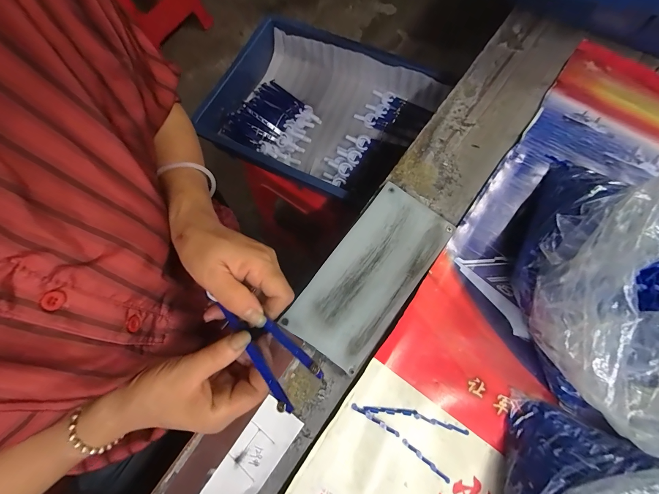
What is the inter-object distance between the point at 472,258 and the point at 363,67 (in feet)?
1.422

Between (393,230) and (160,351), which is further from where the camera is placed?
(393,230)

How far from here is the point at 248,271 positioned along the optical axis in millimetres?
247

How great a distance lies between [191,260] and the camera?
24.3 cm

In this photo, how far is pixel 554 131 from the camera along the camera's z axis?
0.363 meters

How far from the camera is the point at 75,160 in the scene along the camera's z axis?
0.190 meters

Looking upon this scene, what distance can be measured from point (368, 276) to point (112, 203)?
23.2cm

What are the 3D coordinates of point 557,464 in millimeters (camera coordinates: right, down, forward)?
(190, 181, 246)

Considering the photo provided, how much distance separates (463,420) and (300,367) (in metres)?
0.166

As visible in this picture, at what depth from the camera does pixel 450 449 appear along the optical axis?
0.915 feet

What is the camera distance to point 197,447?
0.284 m

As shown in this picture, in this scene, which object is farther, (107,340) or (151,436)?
(151,436)

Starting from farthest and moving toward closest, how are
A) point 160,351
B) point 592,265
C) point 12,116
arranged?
point 160,351
point 592,265
point 12,116

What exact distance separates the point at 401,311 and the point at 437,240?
8.9cm

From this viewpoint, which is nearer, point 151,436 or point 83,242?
point 83,242

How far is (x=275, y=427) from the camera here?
28.7 centimetres

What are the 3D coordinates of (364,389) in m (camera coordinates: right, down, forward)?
(0.035, 0.141, 0.292)

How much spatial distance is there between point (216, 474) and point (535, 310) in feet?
1.087

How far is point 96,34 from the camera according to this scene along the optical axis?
20.7 cm

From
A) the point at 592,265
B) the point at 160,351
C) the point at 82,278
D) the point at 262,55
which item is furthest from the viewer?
the point at 262,55

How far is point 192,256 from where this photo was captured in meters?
0.243

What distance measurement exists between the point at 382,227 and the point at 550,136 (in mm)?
242

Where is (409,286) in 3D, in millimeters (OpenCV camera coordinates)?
(85, 41, 313)
